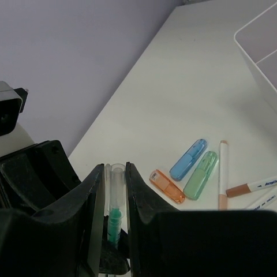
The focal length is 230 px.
Q1. What depth would a depth sensor at the camera report for the white pen located at (222, 182), in centimetres? Leave out the unit.
A1. 34.9

Q2. From the camera's point of view, is the surface at (192, 157) or the surface at (269, 192) farther away?
A2. surface at (192, 157)

Q3. How far is the surface at (269, 192) to the white pen located at (222, 182), in centimetres? Leave out the unit.
A3. 6.3

